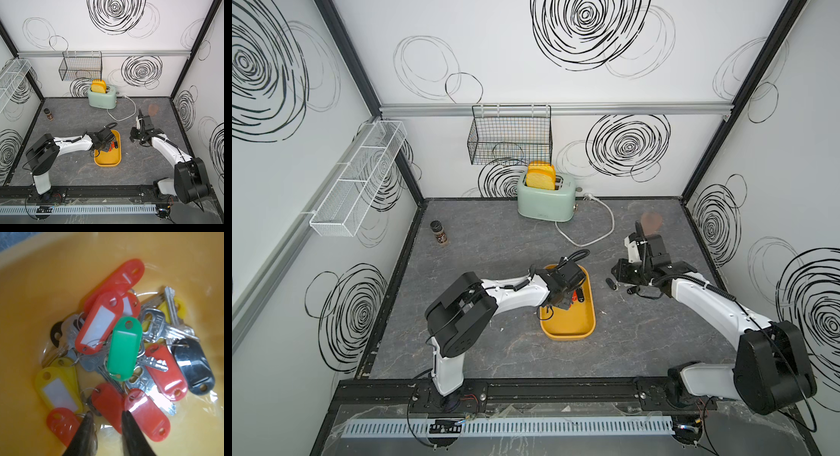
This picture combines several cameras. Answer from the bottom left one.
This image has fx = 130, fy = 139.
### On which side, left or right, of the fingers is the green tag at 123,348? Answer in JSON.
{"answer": "right"}

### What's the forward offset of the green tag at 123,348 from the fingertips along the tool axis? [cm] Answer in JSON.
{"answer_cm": 2.3}

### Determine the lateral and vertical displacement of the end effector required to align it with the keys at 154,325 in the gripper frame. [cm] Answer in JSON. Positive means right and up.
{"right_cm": 3.8, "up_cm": 5.6}

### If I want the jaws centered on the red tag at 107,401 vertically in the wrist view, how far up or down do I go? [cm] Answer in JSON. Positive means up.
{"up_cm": 0.4}

